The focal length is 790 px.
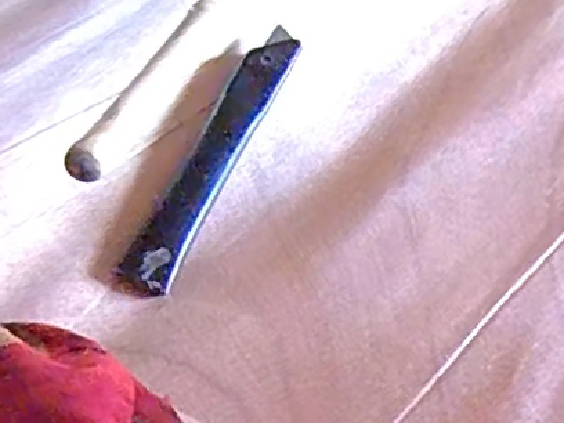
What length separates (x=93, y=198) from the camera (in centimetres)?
34.9

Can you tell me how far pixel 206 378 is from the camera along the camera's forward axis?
0.290 meters

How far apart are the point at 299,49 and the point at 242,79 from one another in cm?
3.8

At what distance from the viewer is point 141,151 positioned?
0.369 metres

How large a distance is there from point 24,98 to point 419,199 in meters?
0.190

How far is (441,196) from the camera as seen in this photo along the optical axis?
34.9 cm

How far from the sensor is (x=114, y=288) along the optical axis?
0.328 meters

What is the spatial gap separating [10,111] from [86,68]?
0.041 metres

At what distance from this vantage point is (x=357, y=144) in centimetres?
39.1

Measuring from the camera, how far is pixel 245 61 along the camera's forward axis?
1.327 feet

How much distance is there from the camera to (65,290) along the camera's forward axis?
1.072ft

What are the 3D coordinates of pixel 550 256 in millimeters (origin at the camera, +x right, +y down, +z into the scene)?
(106, 18, 314)

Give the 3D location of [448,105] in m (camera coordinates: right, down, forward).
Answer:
(0.084, -0.053, 0.404)

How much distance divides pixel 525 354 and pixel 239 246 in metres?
0.129

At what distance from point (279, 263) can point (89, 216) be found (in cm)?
8.7

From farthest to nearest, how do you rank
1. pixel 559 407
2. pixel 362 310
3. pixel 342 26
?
pixel 342 26, pixel 362 310, pixel 559 407

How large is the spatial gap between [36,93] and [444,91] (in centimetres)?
20.5

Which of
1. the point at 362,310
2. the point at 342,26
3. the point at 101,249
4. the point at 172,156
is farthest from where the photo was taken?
the point at 342,26

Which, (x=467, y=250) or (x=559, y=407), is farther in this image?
(x=467, y=250)

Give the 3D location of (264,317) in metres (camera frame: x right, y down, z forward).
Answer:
(-0.007, 0.042, 0.311)

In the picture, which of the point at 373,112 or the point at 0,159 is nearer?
the point at 0,159

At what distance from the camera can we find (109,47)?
0.395m

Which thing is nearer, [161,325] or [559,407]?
[559,407]
